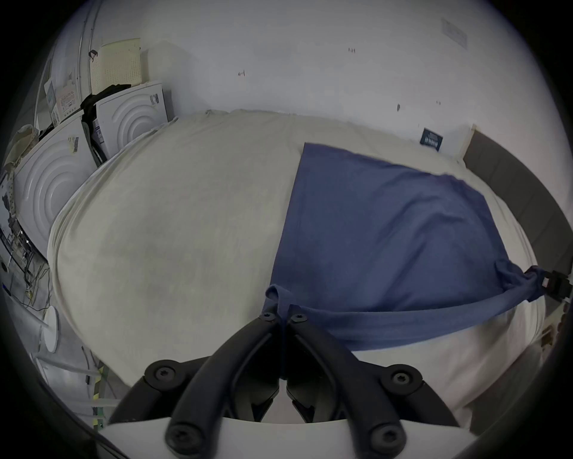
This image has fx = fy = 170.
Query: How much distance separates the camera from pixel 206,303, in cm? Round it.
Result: about 15 cm
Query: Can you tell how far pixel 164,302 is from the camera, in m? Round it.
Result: about 0.14 m
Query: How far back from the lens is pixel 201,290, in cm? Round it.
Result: about 16 cm
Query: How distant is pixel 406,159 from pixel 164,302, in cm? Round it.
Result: about 70 cm
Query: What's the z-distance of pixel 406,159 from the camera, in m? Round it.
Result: about 0.45 m
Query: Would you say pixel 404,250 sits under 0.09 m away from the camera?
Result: nope
